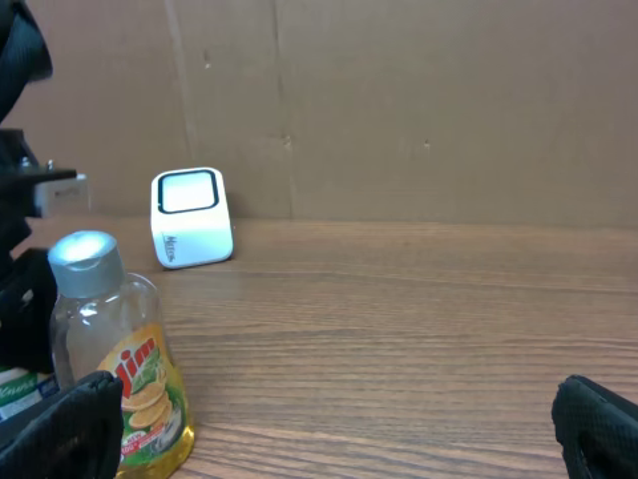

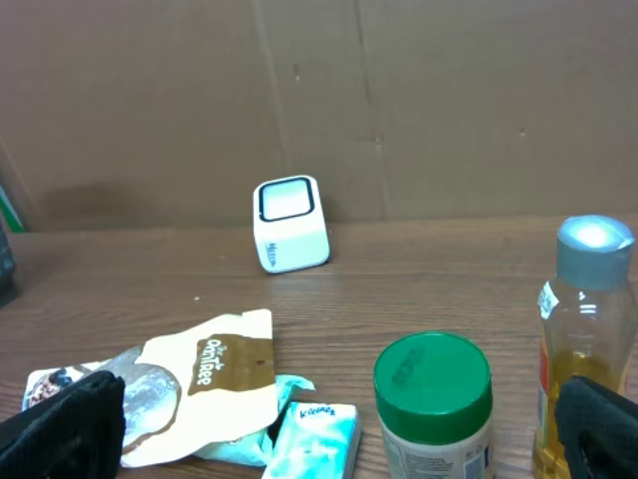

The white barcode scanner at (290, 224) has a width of 90mm.
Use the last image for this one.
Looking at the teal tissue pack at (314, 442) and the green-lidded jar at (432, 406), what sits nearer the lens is the green-lidded jar.
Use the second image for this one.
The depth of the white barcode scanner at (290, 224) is 541mm.
